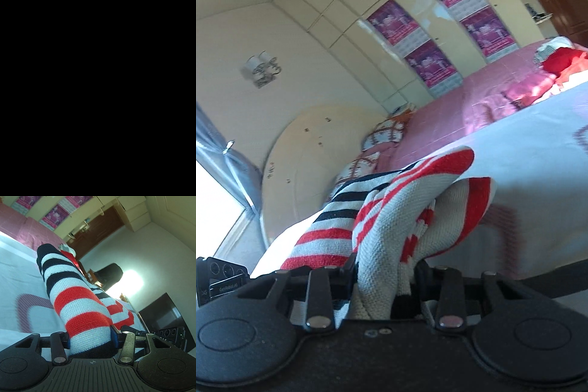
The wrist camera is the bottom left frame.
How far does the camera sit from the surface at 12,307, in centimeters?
~15.4 centimeters
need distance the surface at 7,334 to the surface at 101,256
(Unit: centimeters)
~342.4 centimeters
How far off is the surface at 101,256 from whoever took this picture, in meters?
~3.314 meters
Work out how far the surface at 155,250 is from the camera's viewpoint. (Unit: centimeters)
~248.9 centimeters
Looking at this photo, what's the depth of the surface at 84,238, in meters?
~3.036 meters
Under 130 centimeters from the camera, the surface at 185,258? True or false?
false
